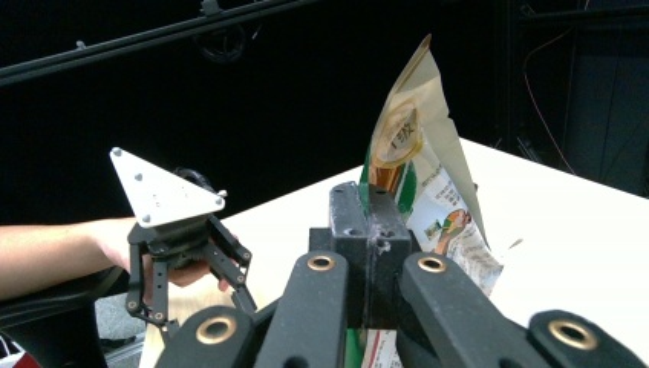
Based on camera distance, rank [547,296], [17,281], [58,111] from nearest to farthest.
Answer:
1. [547,296]
2. [17,281]
3. [58,111]

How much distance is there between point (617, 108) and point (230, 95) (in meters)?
1.28

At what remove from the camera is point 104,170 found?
1059 mm

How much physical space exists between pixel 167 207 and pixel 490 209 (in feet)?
1.29

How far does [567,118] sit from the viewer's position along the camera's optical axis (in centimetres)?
125.4

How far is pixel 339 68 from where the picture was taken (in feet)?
3.79

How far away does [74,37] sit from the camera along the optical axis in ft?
2.98

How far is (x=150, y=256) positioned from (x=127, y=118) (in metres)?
0.90

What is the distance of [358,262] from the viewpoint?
8.0 centimetres

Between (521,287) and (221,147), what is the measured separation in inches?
39.31

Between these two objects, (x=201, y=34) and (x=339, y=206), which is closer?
(x=339, y=206)

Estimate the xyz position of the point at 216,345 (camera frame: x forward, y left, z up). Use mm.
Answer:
(49, 16, -24)

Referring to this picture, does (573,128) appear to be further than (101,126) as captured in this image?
Yes

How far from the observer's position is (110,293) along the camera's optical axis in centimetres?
126.0

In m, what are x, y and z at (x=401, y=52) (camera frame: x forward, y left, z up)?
(1.205, -0.281, 0.475)

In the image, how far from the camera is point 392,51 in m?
1.19

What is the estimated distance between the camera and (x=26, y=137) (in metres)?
0.97
